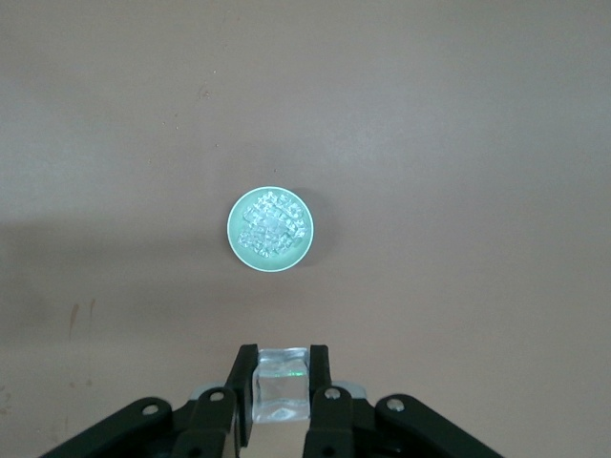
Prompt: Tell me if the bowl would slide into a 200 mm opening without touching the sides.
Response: Yes.

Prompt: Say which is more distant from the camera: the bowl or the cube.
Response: bowl

